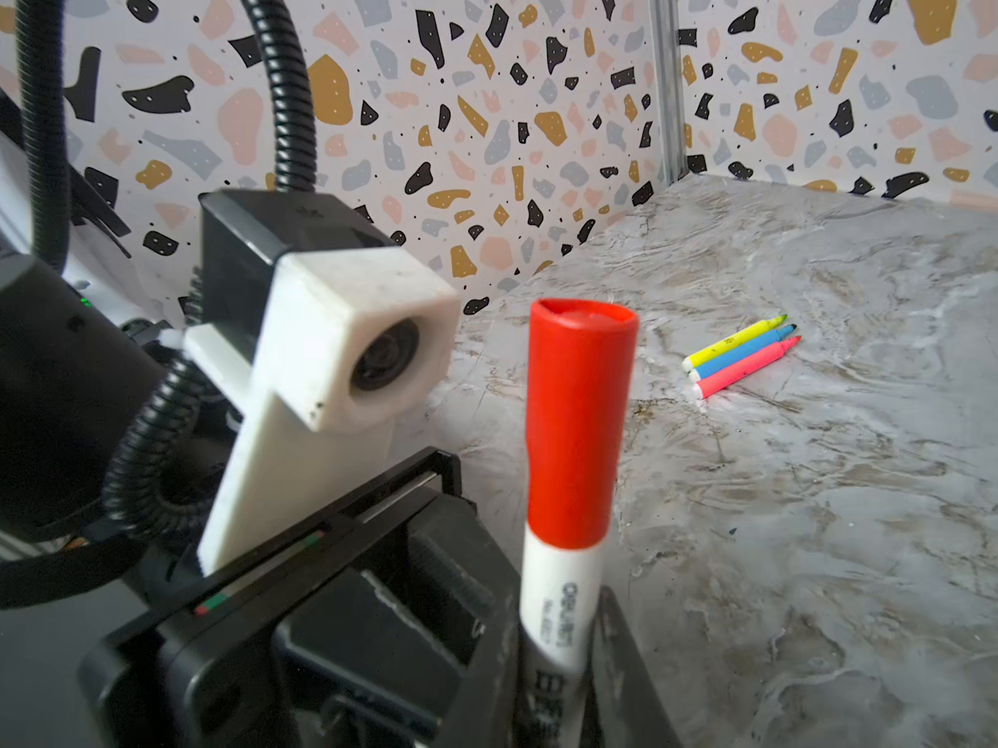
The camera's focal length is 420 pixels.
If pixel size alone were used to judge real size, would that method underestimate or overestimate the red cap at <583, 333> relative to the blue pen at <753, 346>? overestimate
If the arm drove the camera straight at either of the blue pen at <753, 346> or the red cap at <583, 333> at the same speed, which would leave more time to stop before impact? the blue pen
